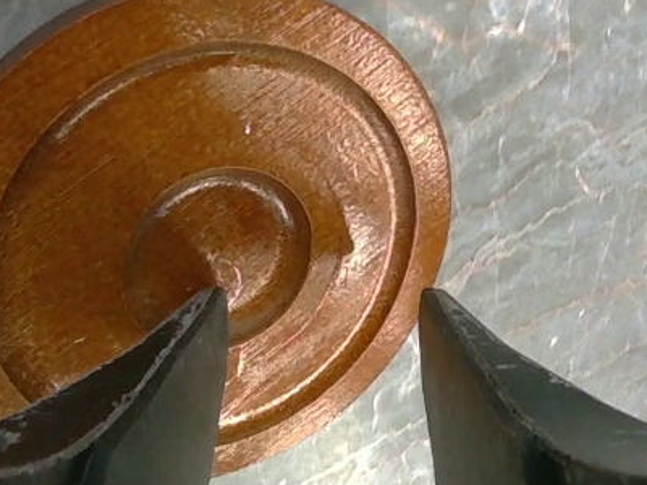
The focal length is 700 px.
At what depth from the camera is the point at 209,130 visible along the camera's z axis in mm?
129

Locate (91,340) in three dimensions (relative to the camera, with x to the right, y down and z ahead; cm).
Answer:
(-4.5, 1.9, 13.8)

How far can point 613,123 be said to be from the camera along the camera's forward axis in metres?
0.192

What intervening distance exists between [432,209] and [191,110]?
6.0cm

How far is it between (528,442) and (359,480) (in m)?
0.141

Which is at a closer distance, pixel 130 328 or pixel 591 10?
pixel 130 328

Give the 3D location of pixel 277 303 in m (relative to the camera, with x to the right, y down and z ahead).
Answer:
(-0.010, 0.013, 0.152)

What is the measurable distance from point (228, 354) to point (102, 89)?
62mm

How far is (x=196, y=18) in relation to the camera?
0.119 m

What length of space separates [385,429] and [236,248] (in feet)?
0.282

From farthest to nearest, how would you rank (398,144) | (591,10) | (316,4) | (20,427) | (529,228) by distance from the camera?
1. (529,228)
2. (591,10)
3. (398,144)
4. (316,4)
5. (20,427)

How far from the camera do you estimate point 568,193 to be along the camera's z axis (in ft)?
0.642

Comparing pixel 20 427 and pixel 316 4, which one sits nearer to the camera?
pixel 20 427

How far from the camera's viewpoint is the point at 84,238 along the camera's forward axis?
0.128m

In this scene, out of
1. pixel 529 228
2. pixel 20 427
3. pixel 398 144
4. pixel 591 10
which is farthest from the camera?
pixel 529 228

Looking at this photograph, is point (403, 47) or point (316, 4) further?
point (403, 47)

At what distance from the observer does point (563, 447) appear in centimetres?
7.0

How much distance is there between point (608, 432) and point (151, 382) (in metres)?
0.057

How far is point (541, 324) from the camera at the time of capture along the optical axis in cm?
21.4

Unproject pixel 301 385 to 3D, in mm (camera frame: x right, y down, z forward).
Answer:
(-5, 33, 164)

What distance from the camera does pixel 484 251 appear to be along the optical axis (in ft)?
0.622

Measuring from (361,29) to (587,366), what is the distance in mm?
154

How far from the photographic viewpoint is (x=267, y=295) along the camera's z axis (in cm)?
15.0
